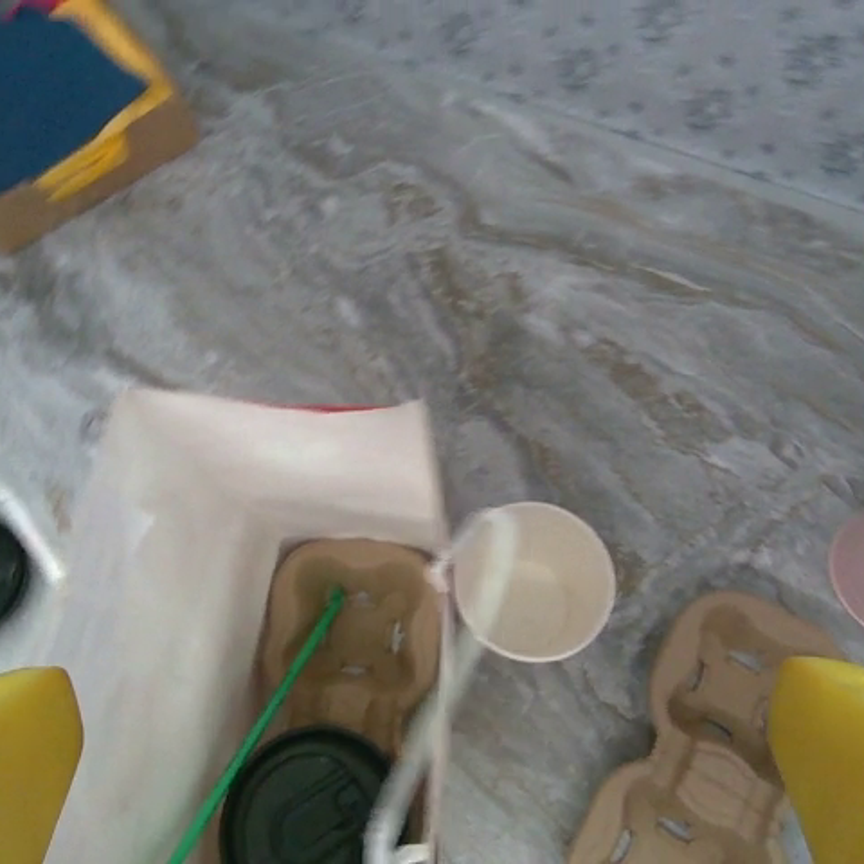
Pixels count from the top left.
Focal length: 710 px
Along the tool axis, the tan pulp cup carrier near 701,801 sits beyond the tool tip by 18.7 centimeters.
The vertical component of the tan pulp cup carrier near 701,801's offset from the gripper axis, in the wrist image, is 27.2 centimeters down.
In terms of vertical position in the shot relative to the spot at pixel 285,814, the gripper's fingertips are further up.
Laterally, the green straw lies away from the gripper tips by 6.0 centimeters left.
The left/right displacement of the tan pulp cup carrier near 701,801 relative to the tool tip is 15.4 centimeters right.
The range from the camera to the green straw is 43.6 centimeters.
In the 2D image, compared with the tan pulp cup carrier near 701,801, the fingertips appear higher.
